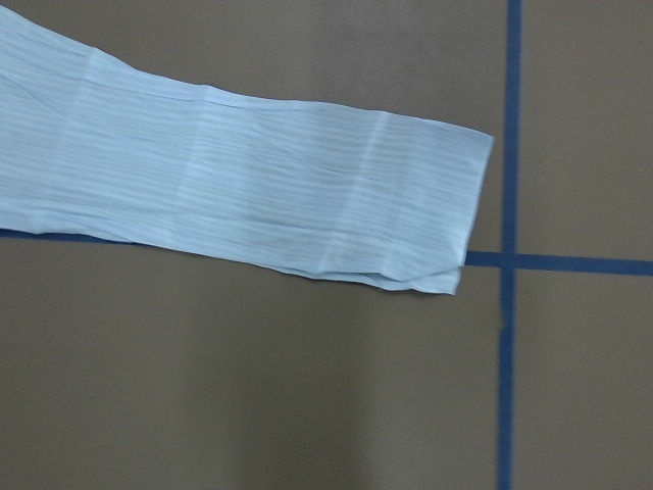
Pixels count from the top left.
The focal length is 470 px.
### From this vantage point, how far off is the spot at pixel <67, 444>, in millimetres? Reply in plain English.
The camera is 321 millimetres from the spot at pixel <67, 444>.

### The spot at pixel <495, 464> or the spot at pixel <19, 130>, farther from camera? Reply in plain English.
It would be the spot at pixel <19, 130>.

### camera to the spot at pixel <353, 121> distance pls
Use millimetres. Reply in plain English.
Close to 330 millimetres.

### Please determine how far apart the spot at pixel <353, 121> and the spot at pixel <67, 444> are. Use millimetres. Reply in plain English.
296 millimetres or so.

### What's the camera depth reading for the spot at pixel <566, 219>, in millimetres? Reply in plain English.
About 313 millimetres.

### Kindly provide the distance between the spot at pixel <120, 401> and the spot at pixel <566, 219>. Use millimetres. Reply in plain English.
Looks like 324 millimetres.

